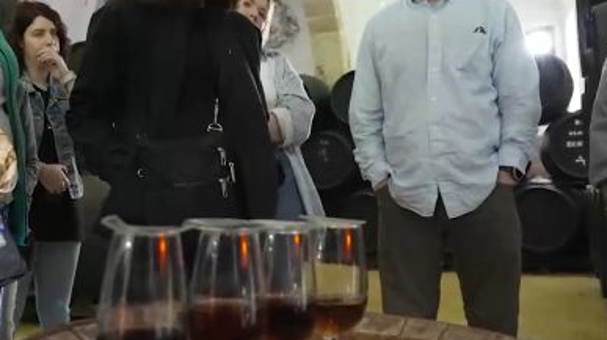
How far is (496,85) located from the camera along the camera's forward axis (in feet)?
9.21

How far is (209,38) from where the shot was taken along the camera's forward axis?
2.02 meters

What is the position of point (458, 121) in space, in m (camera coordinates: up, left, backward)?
(0.16, -0.51, -2.73)

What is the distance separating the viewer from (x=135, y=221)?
1910mm

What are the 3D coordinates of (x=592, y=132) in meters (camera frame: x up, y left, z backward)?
(0.12, -0.87, -2.55)

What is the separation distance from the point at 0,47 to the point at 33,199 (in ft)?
4.90

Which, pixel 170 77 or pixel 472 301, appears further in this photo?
pixel 472 301

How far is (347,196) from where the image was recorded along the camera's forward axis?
6.28m

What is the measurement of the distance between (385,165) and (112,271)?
6.67ft

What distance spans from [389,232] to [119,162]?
3.77 feet

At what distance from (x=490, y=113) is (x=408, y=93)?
277 mm

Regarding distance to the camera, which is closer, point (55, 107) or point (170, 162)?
point (170, 162)

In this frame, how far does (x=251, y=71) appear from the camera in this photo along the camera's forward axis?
2.08 m

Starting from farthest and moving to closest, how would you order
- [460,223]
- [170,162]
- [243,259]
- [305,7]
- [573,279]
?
1. [305,7]
2. [573,279]
3. [460,223]
4. [170,162]
5. [243,259]

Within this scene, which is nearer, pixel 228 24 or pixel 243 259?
pixel 243 259

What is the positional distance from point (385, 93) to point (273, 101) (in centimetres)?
40

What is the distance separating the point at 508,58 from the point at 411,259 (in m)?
0.75

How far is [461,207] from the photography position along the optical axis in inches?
105

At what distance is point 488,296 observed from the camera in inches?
106

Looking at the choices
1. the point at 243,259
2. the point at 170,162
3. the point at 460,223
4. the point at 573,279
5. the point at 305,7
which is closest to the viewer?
the point at 243,259

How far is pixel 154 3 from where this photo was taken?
2.01 meters

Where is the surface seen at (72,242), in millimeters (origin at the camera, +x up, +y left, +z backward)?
(-280, 898, -3058)

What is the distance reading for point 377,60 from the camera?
294 centimetres
